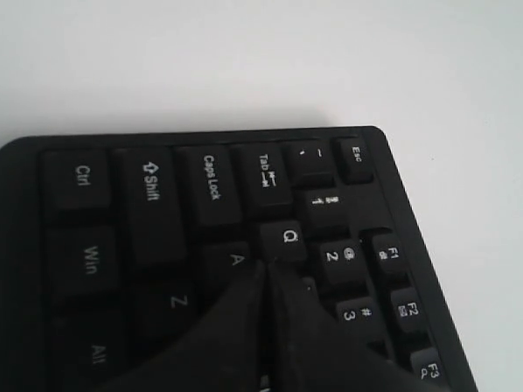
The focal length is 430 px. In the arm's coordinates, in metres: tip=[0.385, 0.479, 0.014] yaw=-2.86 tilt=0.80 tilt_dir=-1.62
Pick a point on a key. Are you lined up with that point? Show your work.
Key: pixel (235, 260)
Where the gripper would land, going straight down: (236, 322)
Gap right in the picture ≈ -0.007 m
Gap up in the picture ≈ 0.016 m
Picture right, in the arm's axes = (cos(yaw), sin(yaw)) = (cos(-2.86), sin(-2.86)) = (-0.961, -0.278)
Picture up, in the arm's axes = (-sin(yaw), cos(yaw)) = (0.278, -0.961)
Move = gap right · picture right + gap up · picture up = -0.007 · (-0.961, -0.278) + 0.016 · (0.278, -0.961) = (0.011, -0.013) m
New position = tip + move = (0.385, 0.479) + (0.011, -0.013) = (0.396, 0.466) m
Distance to move = √(0.011² + (-0.013)²) = 0.017 m
Lined up (within 0.02 m)? 0.017 < 0.02, so yes
